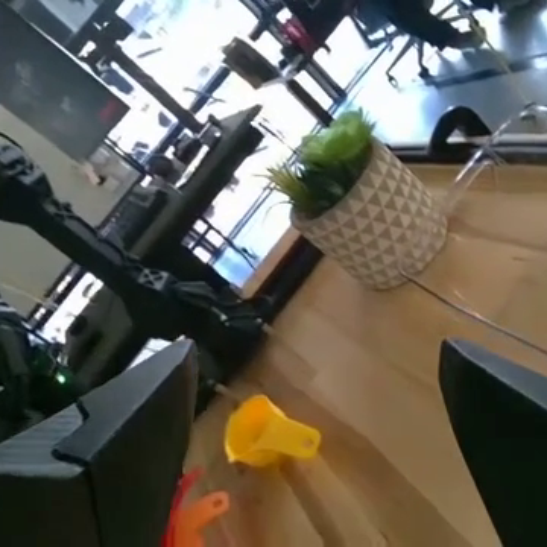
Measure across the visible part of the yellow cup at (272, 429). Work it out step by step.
Real span ≈ 6.1 cm
Edge pixels: (272, 403), (272, 462)
Span in the image = 462 − 403 = 59 px
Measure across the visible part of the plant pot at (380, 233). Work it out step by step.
Real span ≈ 12.0 cm
Edge pixels: (337, 261), (416, 180)
Span in the image = √((416 − 337)² + (261 − 180)²) = 113 px
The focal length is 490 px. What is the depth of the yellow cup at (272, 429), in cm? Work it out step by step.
Distance from the camera = focal length × real span ÷ span in the image = 490 × 6.1 ÷ 59 = 50.7 cm
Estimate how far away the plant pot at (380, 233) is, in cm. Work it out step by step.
Distance from the camera = focal length × real span ÷ span in the image = 490 × 12.0 ÷ 113 = 52.0 cm
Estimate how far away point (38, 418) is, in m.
0.431
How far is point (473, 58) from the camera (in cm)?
281.9
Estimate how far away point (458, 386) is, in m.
0.096
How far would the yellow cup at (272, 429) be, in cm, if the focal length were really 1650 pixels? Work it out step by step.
Distance from the camera = focal length × real span ÷ span in the image = 1650 × 6.1 ÷ 59 = 170.6 cm
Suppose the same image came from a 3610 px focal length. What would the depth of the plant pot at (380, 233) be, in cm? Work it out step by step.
Distance from the camera = focal length × real span ÷ span in the image = 3610 × 12.0 ÷ 113 = 383.4 cm
